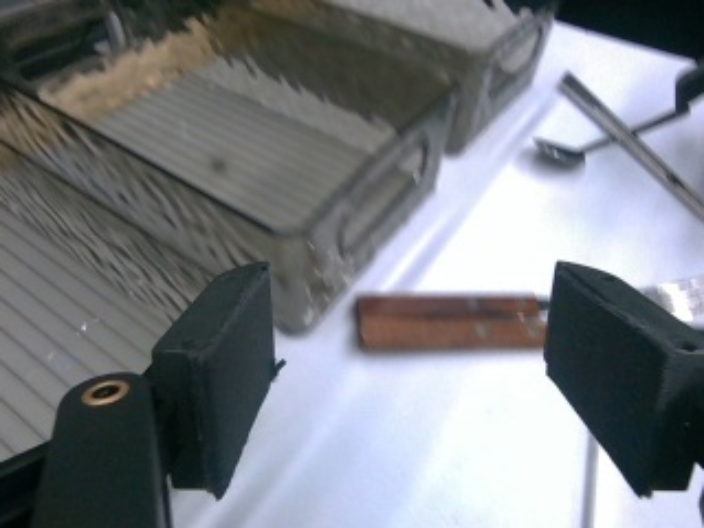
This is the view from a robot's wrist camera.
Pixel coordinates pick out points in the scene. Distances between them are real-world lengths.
Question: Can you estimate how far pixel <73, 34> is from pixel <493, 276>?
Answer: Best guess: 32.5 cm.

Question: which one closer to camera, pixel <14, 427> or pixel <447, 146>?
Answer: That would be pixel <14, 427>.

Question: Estimate the true distance between pixel <419, 337> and pixel <14, 427>.
Answer: roughly 18.3 cm

